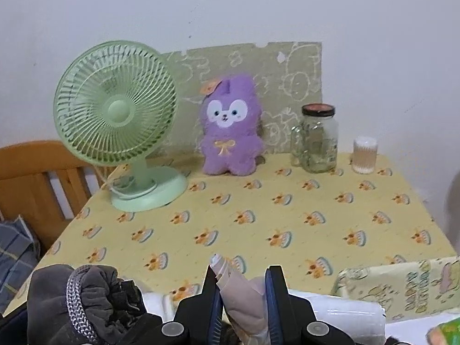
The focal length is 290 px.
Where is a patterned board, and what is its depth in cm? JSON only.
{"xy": [291, 71], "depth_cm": 60.8}
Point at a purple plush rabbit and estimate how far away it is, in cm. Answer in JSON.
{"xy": [229, 131], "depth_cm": 59.0}
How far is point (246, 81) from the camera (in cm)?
60.2
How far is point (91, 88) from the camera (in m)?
0.37
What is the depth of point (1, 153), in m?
0.73
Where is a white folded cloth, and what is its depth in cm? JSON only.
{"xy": [342, 316], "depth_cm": 10.2}
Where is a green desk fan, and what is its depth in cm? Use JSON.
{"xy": [116, 117], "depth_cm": 39.9}
